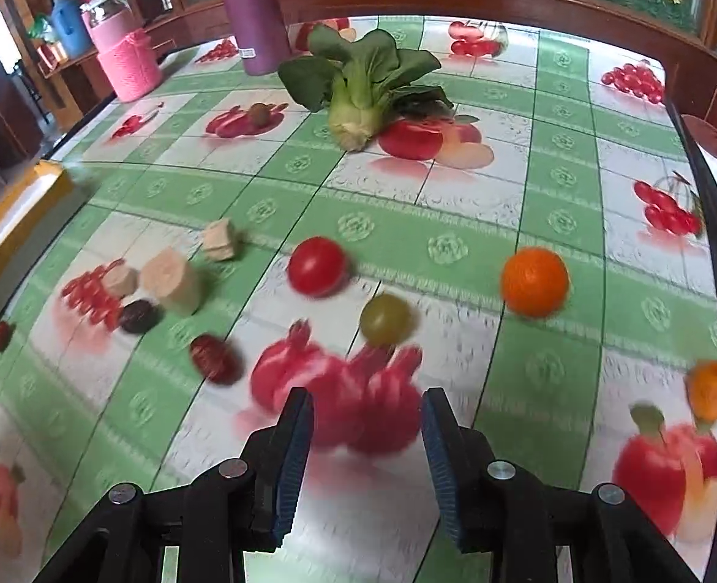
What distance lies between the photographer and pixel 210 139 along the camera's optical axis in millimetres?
318

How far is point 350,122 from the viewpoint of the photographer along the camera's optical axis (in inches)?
10.07

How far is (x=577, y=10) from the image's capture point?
668 mm

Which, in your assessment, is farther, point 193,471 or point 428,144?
point 428,144

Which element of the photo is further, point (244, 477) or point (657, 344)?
point (657, 344)

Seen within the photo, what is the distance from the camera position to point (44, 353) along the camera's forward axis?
0.690 ft

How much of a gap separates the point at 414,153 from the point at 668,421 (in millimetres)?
241

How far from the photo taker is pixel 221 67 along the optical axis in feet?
1.442

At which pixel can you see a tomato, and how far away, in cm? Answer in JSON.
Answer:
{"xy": [316, 266], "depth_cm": 18.7}

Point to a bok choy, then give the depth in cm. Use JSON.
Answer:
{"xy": [361, 89], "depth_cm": 25.5}

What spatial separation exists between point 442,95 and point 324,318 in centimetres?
19.1

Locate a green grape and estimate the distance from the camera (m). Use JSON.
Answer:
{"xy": [384, 316], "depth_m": 0.170}

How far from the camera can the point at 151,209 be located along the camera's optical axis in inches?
10.73

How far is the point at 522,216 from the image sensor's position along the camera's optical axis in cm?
21.9

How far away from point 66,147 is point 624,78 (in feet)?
2.444

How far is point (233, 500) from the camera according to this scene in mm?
69

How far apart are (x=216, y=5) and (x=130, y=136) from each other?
1.069 m

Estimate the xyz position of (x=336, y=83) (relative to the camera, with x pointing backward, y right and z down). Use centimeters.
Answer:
(-26.2, -1.8, -16.2)

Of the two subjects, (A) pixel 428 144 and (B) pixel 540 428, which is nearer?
(B) pixel 540 428

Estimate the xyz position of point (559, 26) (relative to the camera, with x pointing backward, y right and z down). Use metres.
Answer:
(-0.738, 0.550, -0.740)
